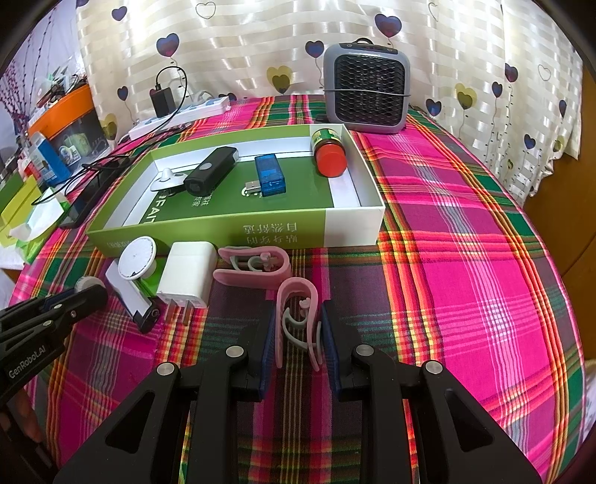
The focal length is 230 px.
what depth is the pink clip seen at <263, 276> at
12.9 centimetres
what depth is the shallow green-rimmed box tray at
13.4 centimetres
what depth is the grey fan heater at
21.9 centimetres
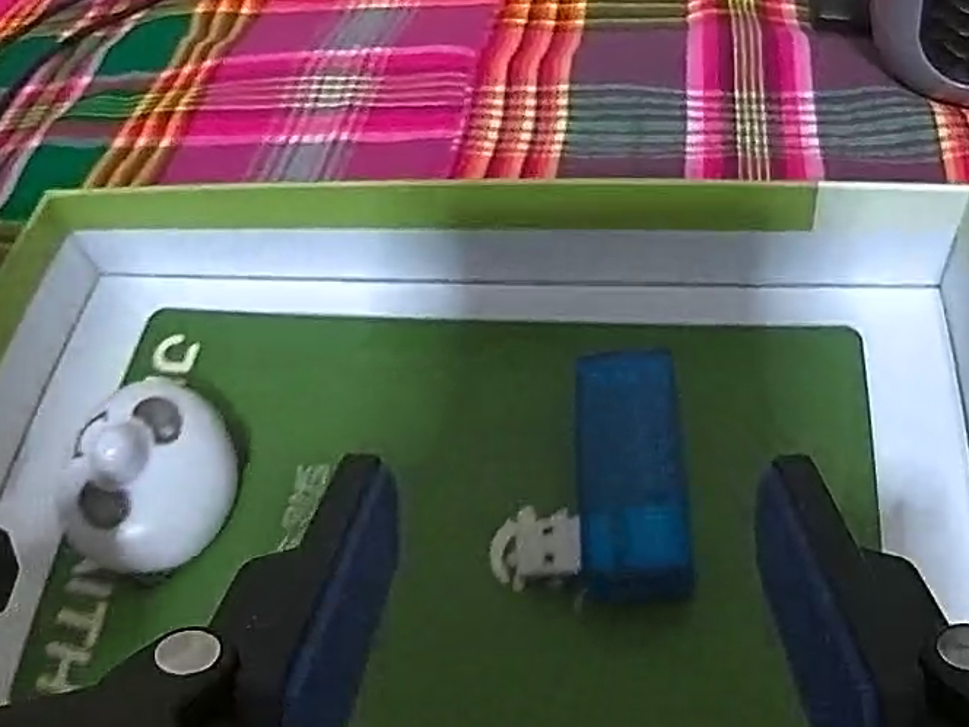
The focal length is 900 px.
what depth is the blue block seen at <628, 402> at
18.1 centimetres
